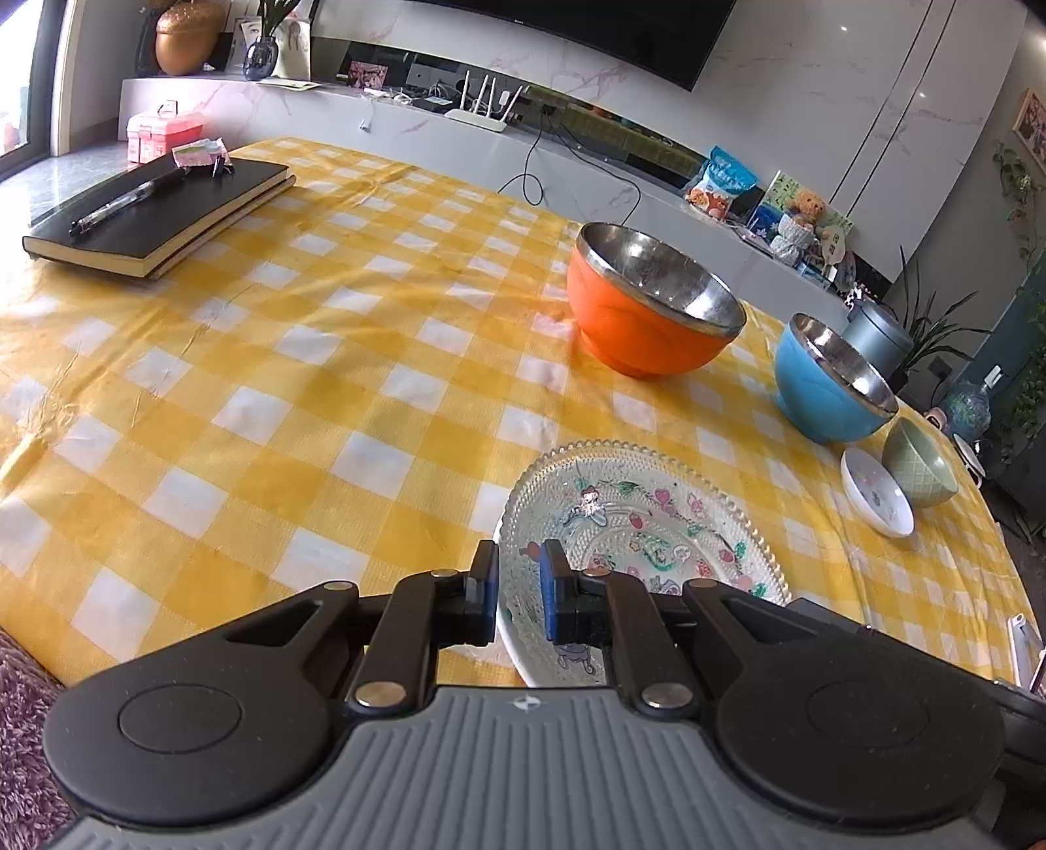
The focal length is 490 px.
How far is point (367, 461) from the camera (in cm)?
19.5
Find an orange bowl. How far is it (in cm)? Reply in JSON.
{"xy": [652, 311], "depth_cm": 25.3}
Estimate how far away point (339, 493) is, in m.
0.180
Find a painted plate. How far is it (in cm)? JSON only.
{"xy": [626, 509], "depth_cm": 20.6}
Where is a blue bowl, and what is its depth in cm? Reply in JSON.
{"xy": [833, 393], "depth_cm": 30.8}
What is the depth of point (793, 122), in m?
1.234
